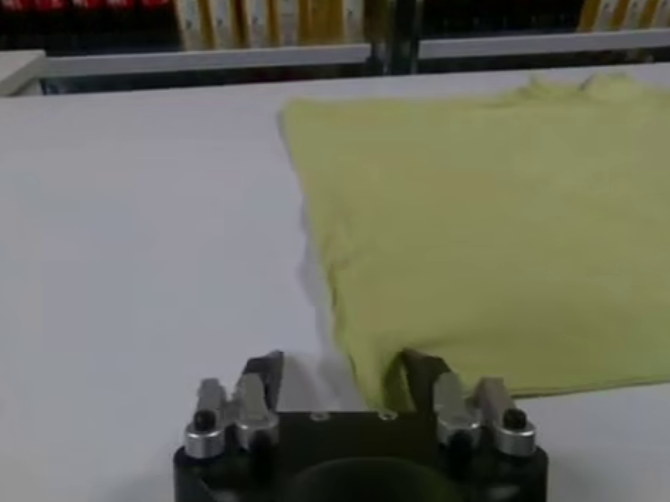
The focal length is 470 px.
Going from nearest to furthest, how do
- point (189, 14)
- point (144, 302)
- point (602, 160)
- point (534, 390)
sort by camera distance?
1. point (534, 390)
2. point (144, 302)
3. point (602, 160)
4. point (189, 14)

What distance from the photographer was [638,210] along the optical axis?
354 mm

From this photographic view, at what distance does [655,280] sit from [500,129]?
22.6 cm

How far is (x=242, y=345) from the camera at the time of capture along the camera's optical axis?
0.256m

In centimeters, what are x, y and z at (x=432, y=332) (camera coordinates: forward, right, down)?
(25.0, 5.1, 4.3)

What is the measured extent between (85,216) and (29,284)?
0.081 meters

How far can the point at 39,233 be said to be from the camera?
13.43 inches

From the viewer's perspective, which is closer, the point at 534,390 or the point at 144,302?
the point at 534,390

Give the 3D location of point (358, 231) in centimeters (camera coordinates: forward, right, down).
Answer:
(32.7, 1.6, -1.3)

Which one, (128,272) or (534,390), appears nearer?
(534,390)

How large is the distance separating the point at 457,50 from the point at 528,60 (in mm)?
326

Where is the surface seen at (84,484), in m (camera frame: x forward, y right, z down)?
(0.193, -0.107, 0.100)

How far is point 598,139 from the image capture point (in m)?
0.454

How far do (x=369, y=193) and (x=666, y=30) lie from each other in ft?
4.143

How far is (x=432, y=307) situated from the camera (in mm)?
266

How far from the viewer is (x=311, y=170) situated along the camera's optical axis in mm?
400

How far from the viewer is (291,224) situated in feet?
1.143

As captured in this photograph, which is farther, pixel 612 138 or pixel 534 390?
pixel 612 138

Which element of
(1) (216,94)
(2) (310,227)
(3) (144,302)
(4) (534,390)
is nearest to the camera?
(4) (534,390)

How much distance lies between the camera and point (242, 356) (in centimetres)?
24.9

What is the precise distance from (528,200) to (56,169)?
1.348 feet

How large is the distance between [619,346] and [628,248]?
0.095 meters

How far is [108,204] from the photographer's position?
0.372m
